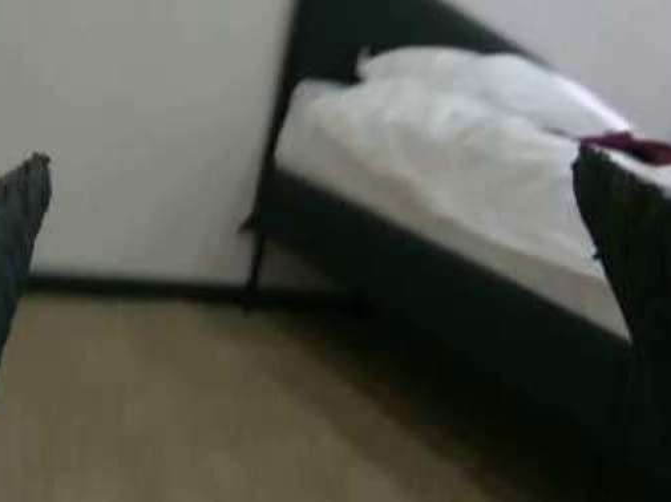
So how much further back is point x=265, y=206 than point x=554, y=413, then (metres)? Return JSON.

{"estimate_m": 0.55}

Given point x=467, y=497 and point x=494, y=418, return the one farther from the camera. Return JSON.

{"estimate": "point x=494, y=418"}

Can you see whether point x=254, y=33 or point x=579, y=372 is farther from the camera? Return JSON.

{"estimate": "point x=254, y=33"}

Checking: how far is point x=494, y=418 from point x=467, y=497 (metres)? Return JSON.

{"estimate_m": 0.45}

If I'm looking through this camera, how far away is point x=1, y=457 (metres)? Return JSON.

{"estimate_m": 0.88}

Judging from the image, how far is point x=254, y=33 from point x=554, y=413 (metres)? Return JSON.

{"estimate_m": 0.96}

